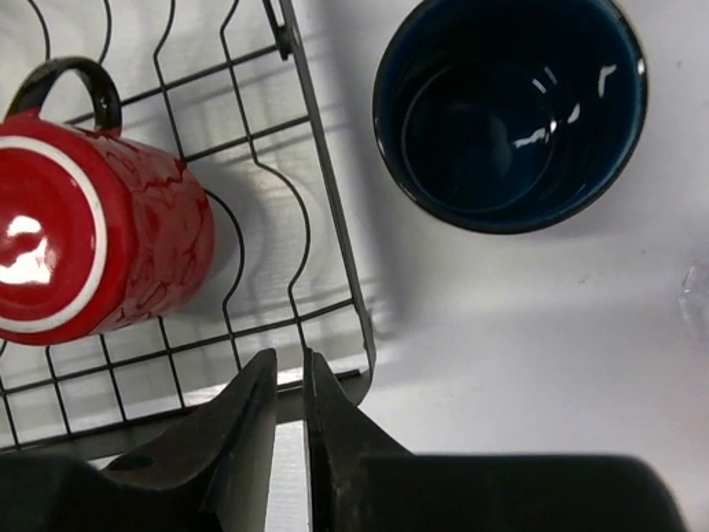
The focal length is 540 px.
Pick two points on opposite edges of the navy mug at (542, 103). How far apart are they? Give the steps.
Real size: about 8.9 cm
Endpoints: (373, 103), (647, 103)
Size in the image = 647 - 373 = 274 px
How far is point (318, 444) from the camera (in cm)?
8.3
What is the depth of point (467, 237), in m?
0.270
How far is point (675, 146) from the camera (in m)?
0.248
